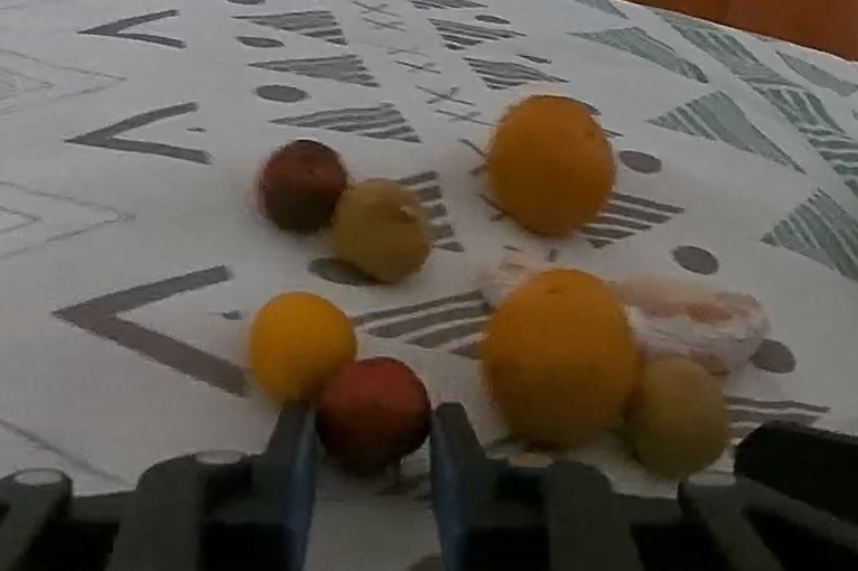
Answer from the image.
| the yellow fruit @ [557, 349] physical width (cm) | 3.4 |
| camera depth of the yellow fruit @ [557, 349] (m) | 0.171 |
